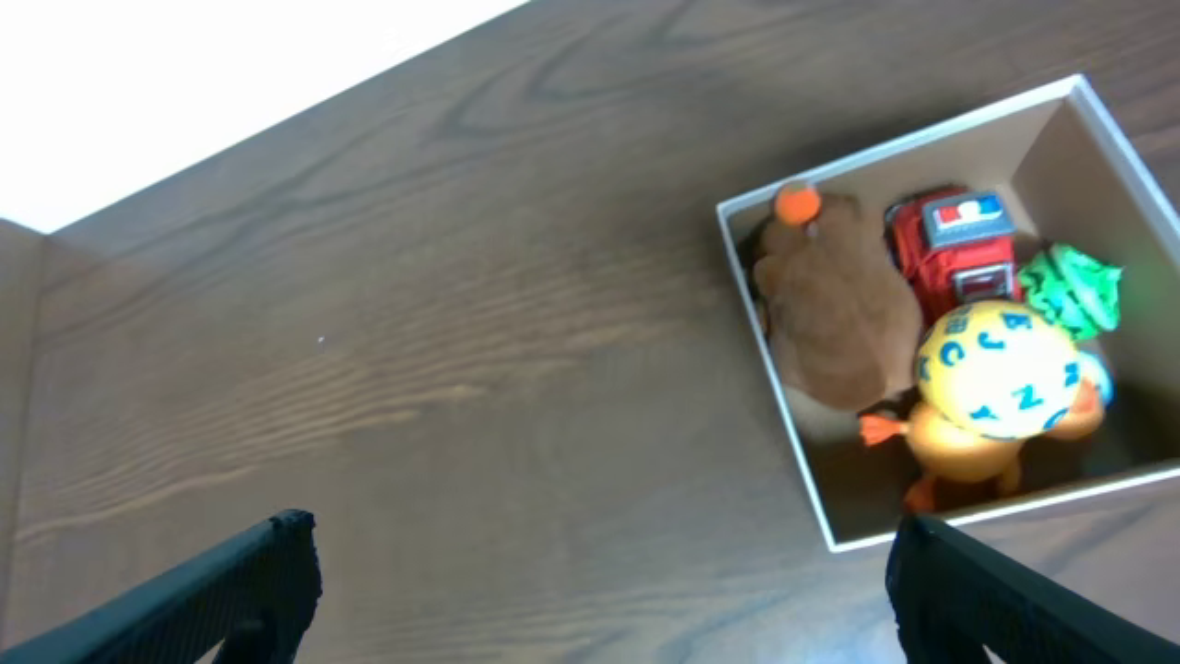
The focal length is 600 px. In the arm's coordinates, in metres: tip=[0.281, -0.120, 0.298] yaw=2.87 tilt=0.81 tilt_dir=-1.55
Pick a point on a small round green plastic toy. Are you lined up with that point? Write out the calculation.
Small round green plastic toy: at (1072, 283)
Spot straight below the gripper: (731, 531)
Offset right in the image ≈ 0.179 m
Offset up in the image ≈ 0.118 m
Image right, in the arm's axes = (cos(yaw), sin(yaw)) = (cos(2.87), sin(2.87)) = (-0.963, 0.268)
Image up, in the arm's axes = (-sin(yaw), cos(yaw)) = (-0.268, -0.963)
Move = offset right × image right + offset up × image up = 0.179 × (-0.963, 0.268) + 0.118 × (-0.268, -0.963) = (-0.204, -0.066) m
New position = tip + move = (0.281, -0.120) + (-0.204, -0.066) = (0.077, -0.186) m
Distance to move = √((-0.204)² + (-0.066)²) = 0.214 m
Lined up (within 0.02 m)? 0.214 ≥ 0.02, so no
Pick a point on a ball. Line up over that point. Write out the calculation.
Ball: at (998, 366)
Spot straight below the gripper: (731, 531)
Offset right in the image ≈ 0.128 m
Offset up in the image ≈ 0.071 m
Image right, in the arm's axes = (cos(yaw), sin(yaw)) = (cos(2.87), sin(2.87)) = (-0.963, 0.268)
Image up, in the arm's axes = (-sin(yaw), cos(yaw)) = (-0.268, -0.963)
Move = offset right × image right + offset up × image up = 0.128 × (-0.963, 0.268) + 0.071 × (-0.268, -0.963) = (-0.142, -0.034) m
New position = tip + move = (0.281, -0.120) + (-0.142, -0.034) = (0.139, -0.154) m
Distance to move = √((-0.142)² + (-0.034)²) = 0.146 m
Lined up to begin with (within 0.02 m)? 0.146 ≥ 0.02, so no
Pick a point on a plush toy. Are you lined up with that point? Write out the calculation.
Plush toy: at (830, 284)
Spot straight below the gripper: (731, 531)
Offset right in the image ≈ 0.064 m
Offset up in the image ≈ 0.118 m
Image right, in the arm's axes = (cos(yaw), sin(yaw)) = (cos(2.87), sin(2.87)) = (-0.963, 0.268)
Image up, in the arm's axes = (-sin(yaw), cos(yaw)) = (-0.268, -0.963)
Move = offset right × image right + offset up × image up = 0.064 × (-0.963, 0.268) + 0.118 × (-0.268, -0.963) = (-0.093, -0.096) m
New position = tip + move = (0.281, -0.120) + (-0.093, -0.096) = (0.188, -0.216) m
Distance to move = √((-0.093)² + (-0.096)²) = 0.134 m
Lined up (within 0.02 m)? 0.134 ≥ 0.02, so no
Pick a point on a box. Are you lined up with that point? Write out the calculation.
Box: at (1038, 148)
Spot straight below the gripper: (731, 531)
Offset right in the image ≈ 0.185 m
Offset up in the image ≈ 0.204 m
Image right, in the arm's axes = (cos(yaw), sin(yaw)) = (cos(2.87), sin(2.87)) = (-0.963, 0.268)
Image up, in the arm's axes = (-sin(yaw), cos(yaw)) = (-0.268, -0.963)
Move = offset right × image right + offset up × image up = 0.185 × (-0.963, 0.268) + 0.204 × (-0.268, -0.963) = (-0.233, -0.147) m
New position = tip + move = (0.281, -0.120) + (-0.233, -0.147) = (0.048, -0.267) m
Distance to move = √((-0.233)² + (-0.147)²) = 0.275 m
Lined up (within 0.02 m)? 0.275 ≥ 0.02, so no
